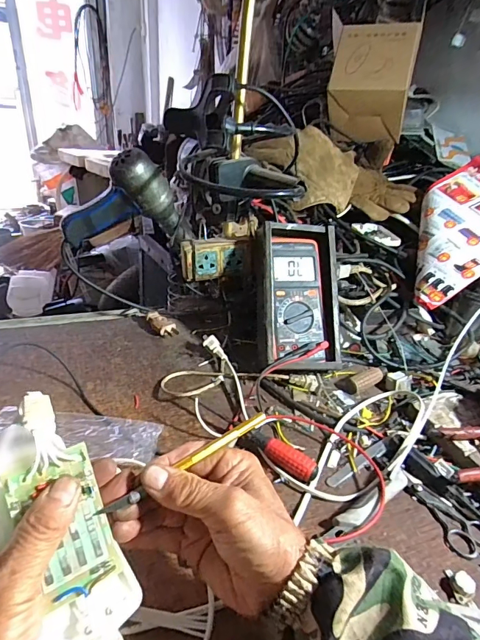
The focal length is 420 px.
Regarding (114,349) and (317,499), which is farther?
(114,349)

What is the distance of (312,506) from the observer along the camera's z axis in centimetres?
41.3

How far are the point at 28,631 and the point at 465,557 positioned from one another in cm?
36.6

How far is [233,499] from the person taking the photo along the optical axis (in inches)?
10.57

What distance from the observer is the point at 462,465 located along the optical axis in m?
0.462

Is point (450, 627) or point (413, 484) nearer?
point (450, 627)

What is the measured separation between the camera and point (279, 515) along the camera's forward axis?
0.278 meters

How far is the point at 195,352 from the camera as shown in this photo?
60.9cm

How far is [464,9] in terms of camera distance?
97.0 cm

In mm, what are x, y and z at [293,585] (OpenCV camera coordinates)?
(32, 161, 255)

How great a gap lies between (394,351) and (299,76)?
102.6 centimetres

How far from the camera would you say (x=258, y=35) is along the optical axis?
1643mm

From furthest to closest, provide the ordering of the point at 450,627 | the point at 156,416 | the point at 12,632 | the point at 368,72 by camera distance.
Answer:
1. the point at 368,72
2. the point at 156,416
3. the point at 450,627
4. the point at 12,632

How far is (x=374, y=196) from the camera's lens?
83.3 centimetres

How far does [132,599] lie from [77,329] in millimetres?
438

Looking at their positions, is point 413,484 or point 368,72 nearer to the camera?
point 413,484

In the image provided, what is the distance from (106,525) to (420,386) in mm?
489

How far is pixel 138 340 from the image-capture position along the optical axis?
623 mm

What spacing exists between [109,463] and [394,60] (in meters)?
0.859

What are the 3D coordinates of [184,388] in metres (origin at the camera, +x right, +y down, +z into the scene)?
(-0.072, 0.089, 0.542)

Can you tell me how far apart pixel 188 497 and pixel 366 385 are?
0.380 metres

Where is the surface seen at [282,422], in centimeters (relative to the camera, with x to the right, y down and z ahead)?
(5.1, 12.3, 50.4)

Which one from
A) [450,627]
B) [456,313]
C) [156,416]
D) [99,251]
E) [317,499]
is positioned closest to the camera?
[450,627]
